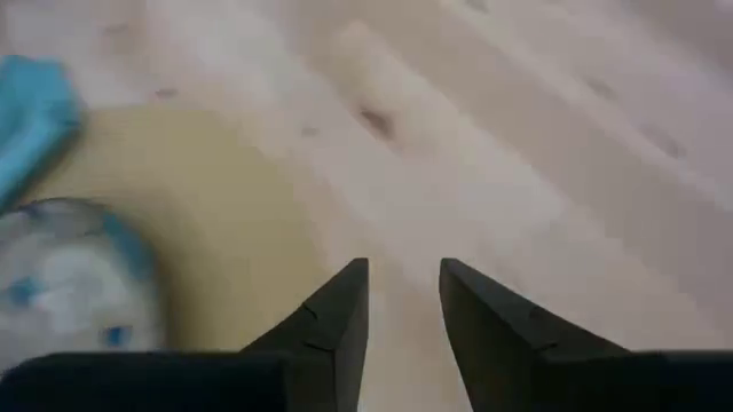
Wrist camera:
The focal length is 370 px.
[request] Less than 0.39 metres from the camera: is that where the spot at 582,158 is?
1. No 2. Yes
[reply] 2
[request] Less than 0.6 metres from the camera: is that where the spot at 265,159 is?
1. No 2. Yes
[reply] 2
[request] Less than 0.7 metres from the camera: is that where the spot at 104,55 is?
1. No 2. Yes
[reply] 2
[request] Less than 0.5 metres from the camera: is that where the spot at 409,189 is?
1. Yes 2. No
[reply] 1
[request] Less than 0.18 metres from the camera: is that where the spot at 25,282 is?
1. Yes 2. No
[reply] 2
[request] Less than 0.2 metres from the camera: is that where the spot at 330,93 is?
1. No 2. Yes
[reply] 1
